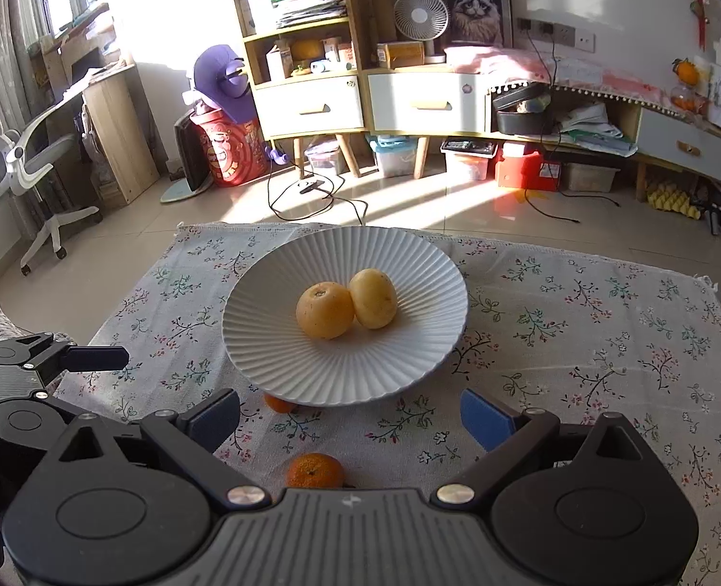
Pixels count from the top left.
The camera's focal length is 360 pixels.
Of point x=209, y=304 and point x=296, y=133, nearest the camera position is point x=209, y=304.
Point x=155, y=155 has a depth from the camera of one hundred sixty-five centimetres.
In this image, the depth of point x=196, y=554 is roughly four centimetres.
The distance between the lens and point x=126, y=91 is one hundred thirty-three centimetres.
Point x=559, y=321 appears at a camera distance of thirty centimetres.
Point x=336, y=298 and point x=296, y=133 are one hundred six centimetres apart.
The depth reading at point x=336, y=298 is twenty-nine centimetres.
